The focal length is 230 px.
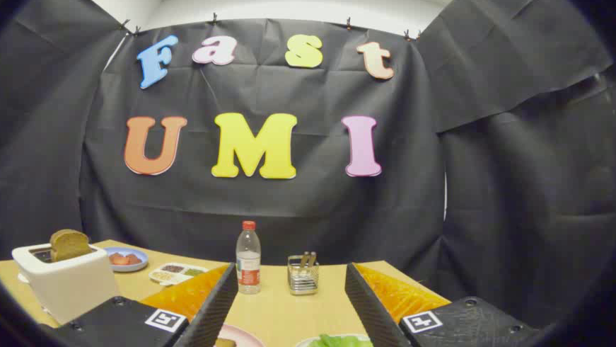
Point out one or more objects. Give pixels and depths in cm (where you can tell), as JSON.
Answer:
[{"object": "white box toaster", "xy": [68, 284]}, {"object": "clear plastic bottle", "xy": [249, 258]}, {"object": "pale wooden table", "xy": [274, 316], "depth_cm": 40.6}, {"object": "brown bread slice", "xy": [70, 244]}]

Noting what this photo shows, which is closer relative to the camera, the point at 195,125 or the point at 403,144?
the point at 195,125

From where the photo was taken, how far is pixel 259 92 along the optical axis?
0.960m

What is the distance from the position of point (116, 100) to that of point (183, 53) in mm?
460

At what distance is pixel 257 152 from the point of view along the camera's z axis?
940mm

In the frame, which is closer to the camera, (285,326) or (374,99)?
(285,326)

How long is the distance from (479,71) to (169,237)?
1607mm

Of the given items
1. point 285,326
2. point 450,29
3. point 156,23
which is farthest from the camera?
point 156,23

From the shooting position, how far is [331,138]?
38.77 inches

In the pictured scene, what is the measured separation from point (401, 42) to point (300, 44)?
0.621m

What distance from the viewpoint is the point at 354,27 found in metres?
1.055

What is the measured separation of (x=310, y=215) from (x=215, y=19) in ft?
4.405

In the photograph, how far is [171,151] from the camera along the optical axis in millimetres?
870

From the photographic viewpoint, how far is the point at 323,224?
94.6cm

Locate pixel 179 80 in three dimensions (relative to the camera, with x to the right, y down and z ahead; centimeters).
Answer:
(-63.2, -51.9, 89.9)

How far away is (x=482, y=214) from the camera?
734mm

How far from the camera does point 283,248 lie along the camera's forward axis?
910mm

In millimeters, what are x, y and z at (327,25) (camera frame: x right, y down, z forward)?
(121, -969, 1035)
